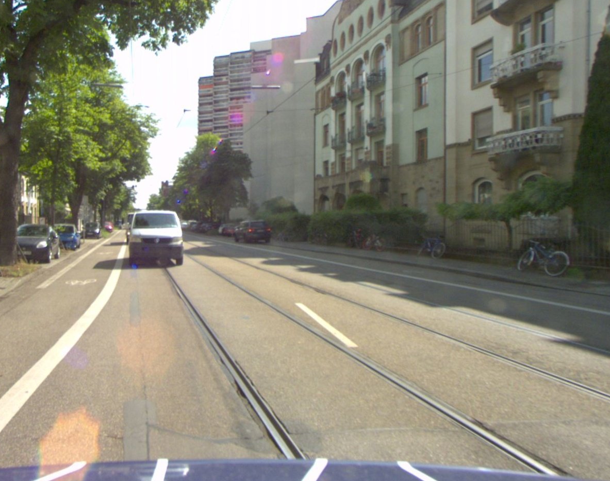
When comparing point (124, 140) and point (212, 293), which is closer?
point (212, 293)

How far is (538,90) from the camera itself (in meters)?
24.5

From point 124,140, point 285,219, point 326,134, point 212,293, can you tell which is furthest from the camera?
point 326,134

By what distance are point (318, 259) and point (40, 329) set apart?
15.2m

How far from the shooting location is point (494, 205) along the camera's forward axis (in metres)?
23.7

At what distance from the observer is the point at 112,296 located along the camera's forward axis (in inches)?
382

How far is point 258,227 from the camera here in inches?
1364

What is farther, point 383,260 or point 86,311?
point 383,260

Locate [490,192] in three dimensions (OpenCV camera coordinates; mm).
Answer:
(9132, -2570, 28818)

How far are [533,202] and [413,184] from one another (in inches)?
645

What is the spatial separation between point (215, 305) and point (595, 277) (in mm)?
10665

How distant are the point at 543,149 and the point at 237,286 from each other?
694 inches

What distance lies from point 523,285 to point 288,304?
7.70 metres

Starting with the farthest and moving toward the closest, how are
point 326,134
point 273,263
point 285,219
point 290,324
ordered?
point 326,134, point 285,219, point 273,263, point 290,324

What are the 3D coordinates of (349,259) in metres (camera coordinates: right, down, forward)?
(1.60, 0.82, 21.58)

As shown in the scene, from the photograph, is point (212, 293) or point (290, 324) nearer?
point (290, 324)

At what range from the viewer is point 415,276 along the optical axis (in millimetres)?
16219

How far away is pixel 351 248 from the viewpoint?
90.0 ft

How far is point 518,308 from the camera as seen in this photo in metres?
10.9

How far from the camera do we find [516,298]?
40.1ft

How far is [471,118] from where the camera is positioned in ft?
95.0

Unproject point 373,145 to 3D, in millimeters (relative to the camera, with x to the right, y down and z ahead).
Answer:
(4502, -7033, 37730)

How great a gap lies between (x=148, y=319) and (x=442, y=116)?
27019 mm
